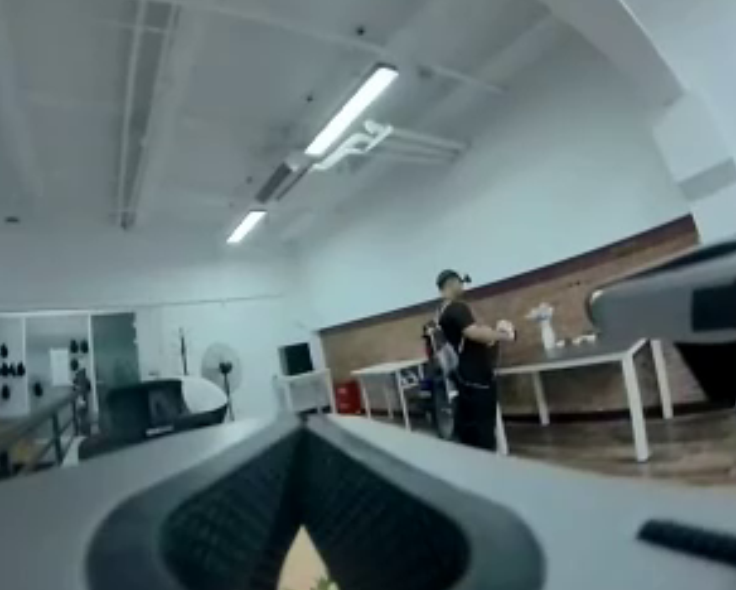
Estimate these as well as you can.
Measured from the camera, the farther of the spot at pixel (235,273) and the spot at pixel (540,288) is the spot at pixel (235,273).
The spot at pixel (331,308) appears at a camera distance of five hundred eighty-three centimetres.
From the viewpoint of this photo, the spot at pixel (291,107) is three hundred twenty-nine centimetres away.
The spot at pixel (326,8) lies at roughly two hundred twenty-two centimetres from the camera.
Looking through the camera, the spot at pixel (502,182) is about three hundred fifty-seven centimetres away.
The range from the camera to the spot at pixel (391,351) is five hundred eight centimetres.
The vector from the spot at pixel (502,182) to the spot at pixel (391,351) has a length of two hundred fifty-seven centimetres.
